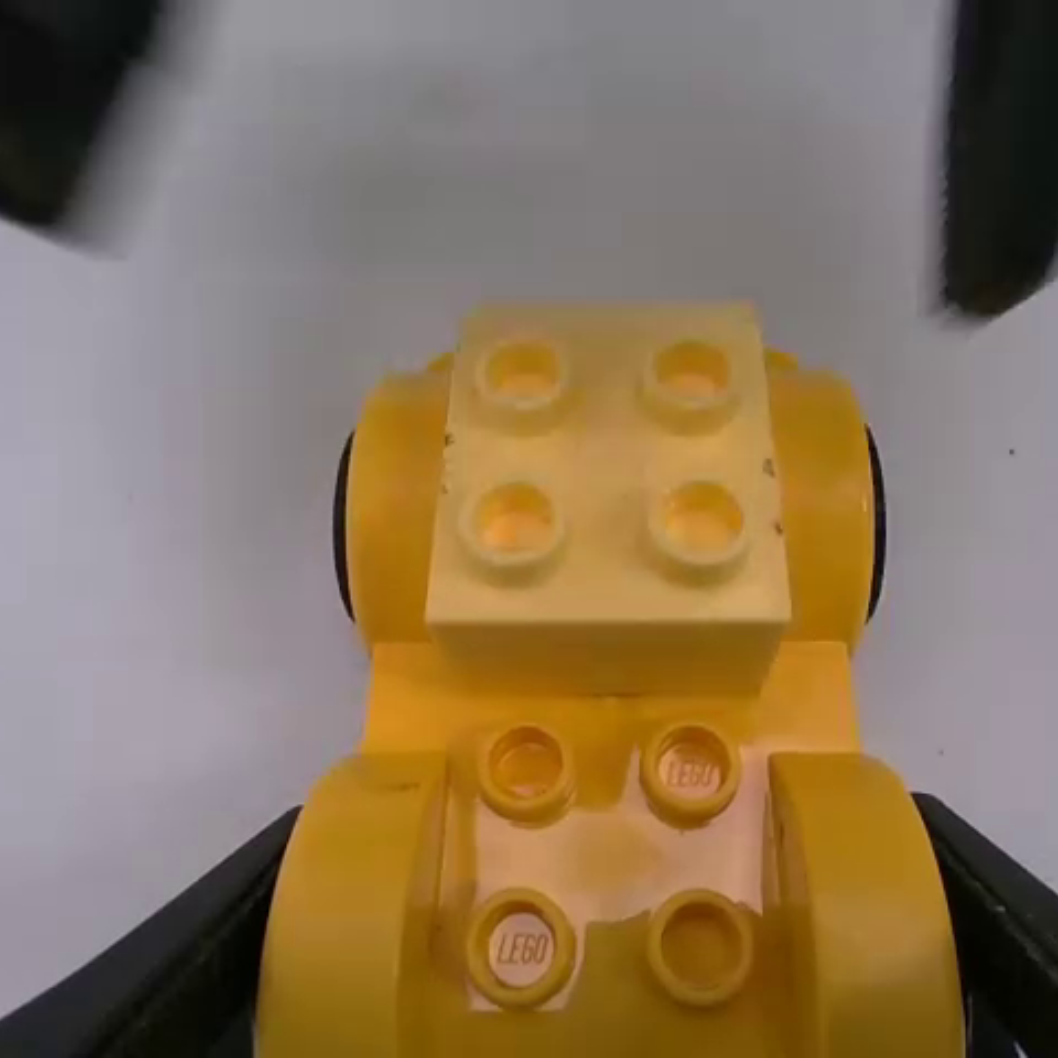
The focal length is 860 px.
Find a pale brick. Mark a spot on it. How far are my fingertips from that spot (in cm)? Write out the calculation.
Where the fingertips would meet: at (609, 849), depth ≈ 9.5 cm
Pale brick: at (609, 549), depth ≈ 7.6 cm
Ahead = object depth − fingertip depth = 7.6 − 9.5 = -1.9 cm
Right of the fingertips ≈ 0.0 cm
Down from the fingertips ≈ -3.3 cm
Straight-line distance = √(ahead² + right² + down²) = √((-1.9)² + 0.0² + (-3.3)²) = 3.8 cm
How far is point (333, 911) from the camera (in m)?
0.069
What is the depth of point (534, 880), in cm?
8.2
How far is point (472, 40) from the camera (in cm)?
17.7
